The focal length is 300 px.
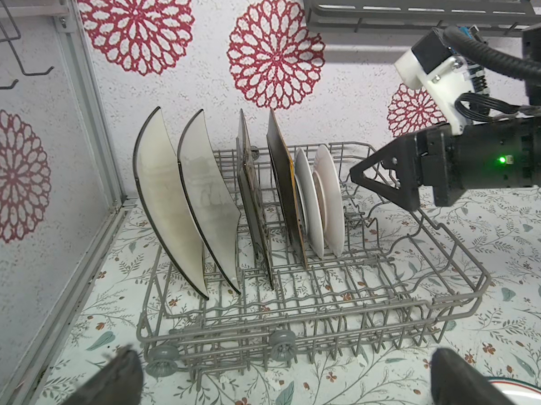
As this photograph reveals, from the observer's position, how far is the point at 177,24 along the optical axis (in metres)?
0.59

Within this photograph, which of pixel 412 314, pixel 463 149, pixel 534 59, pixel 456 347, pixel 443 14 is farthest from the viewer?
pixel 443 14

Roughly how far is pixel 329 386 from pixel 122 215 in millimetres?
536

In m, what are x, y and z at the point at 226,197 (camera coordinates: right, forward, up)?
(-0.081, 0.564, 0.010)

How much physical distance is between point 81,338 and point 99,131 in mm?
405

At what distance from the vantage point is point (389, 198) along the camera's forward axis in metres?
0.30

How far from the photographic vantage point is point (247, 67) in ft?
2.12

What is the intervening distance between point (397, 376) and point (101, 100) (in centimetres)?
70.9

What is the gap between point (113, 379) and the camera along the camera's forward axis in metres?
0.08

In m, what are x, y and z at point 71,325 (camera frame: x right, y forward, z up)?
(-0.276, 0.449, -0.160)

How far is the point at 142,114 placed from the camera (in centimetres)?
67.8

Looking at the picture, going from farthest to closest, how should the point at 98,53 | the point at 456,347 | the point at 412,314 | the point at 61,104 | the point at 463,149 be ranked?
the point at 98,53 > the point at 61,104 > the point at 412,314 > the point at 456,347 > the point at 463,149

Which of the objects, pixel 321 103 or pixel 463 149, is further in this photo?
pixel 321 103

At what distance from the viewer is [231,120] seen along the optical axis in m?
0.70

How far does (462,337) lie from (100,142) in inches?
29.35

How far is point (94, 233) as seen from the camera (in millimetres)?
675

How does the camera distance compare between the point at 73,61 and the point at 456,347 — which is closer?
the point at 456,347

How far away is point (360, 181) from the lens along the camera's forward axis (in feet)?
1.06

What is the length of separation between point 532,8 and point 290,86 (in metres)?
0.52

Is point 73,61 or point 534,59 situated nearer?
point 534,59

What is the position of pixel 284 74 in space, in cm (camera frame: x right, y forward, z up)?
(3.1, 66.0, 26.5)

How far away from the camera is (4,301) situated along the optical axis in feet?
1.43

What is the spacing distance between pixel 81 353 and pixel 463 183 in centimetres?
48.7
